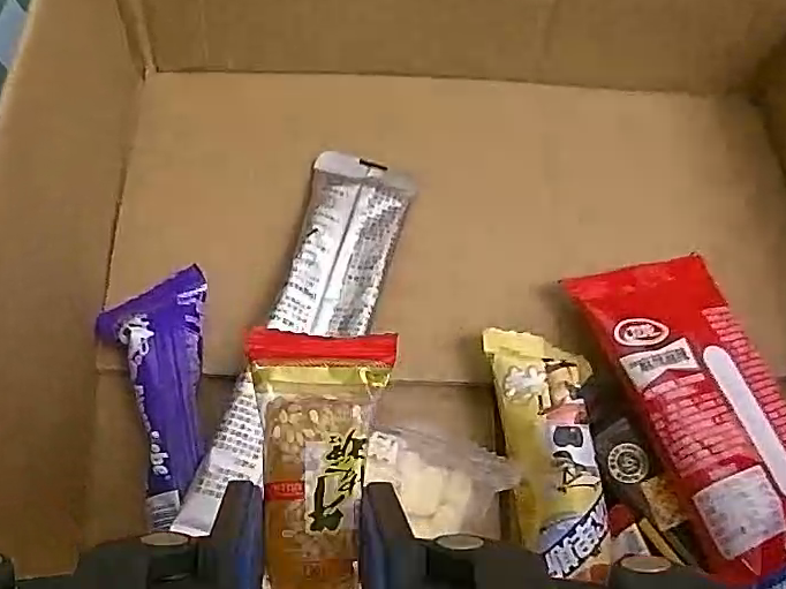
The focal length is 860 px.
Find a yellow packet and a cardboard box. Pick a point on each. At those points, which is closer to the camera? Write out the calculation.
Yellow packet: at (559, 504), depth ≈ 23.3 cm
Cardboard box: at (604, 73), depth ≈ 32.5 cm
Compare the depths: 23.3 < 32.5
Closer: yellow packet
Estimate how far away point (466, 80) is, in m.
0.337
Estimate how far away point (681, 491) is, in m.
0.234
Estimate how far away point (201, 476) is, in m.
0.234
